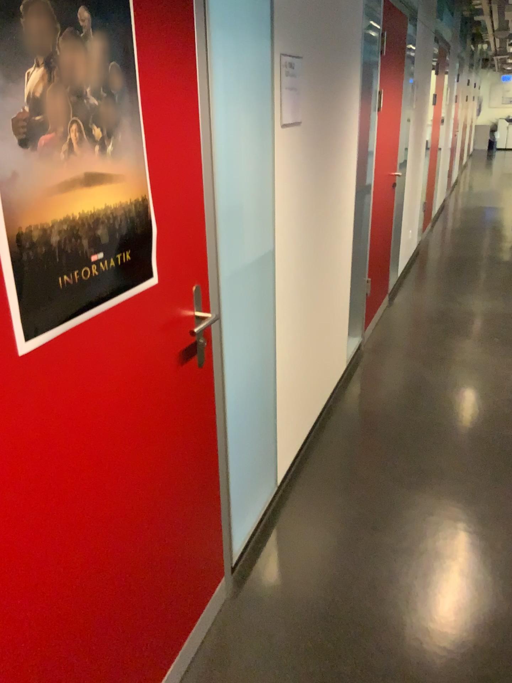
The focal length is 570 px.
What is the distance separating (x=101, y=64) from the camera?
1.01 meters

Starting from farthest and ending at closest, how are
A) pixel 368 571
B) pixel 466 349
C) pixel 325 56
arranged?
pixel 466 349
pixel 325 56
pixel 368 571

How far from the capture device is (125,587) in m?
1.34

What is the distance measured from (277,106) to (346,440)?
1.65 m

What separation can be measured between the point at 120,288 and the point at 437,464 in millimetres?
1992

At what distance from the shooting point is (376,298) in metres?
4.44

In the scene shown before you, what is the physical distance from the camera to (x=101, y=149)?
1034mm

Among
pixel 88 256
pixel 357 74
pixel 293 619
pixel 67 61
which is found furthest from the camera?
pixel 357 74

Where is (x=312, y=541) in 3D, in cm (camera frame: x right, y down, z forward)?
(22, 80, 219)

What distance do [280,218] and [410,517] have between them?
4.27 ft

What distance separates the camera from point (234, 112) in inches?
63.9

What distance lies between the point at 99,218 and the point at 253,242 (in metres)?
0.90

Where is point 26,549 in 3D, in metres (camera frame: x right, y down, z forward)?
(-0.40, 0.38, 0.99)

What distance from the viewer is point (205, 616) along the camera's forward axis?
1.81 m

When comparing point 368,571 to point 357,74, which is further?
point 357,74

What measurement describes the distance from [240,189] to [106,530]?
3.42 feet

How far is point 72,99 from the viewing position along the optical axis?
3.10 feet

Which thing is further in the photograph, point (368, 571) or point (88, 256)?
point (368, 571)

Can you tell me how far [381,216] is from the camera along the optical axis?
426cm

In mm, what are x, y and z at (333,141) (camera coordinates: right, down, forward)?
(360, -883, 2609)

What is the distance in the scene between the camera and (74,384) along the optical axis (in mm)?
1067

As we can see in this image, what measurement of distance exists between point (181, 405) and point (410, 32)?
13.4ft

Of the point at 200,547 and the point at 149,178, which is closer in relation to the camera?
the point at 149,178
